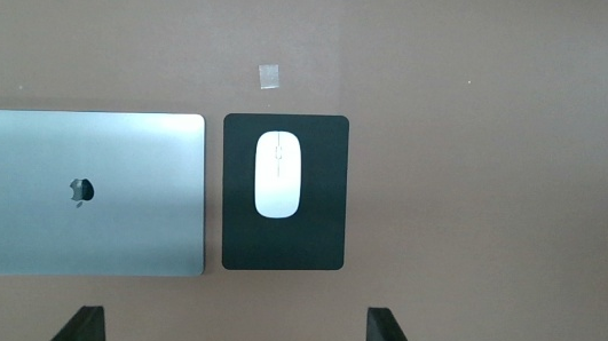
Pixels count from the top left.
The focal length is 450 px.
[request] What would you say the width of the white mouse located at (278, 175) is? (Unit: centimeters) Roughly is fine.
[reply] approx. 6 centimetres
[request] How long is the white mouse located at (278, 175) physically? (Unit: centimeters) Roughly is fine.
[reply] approx. 11 centimetres
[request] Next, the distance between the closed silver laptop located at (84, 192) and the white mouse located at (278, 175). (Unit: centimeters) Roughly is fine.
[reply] approx. 25 centimetres
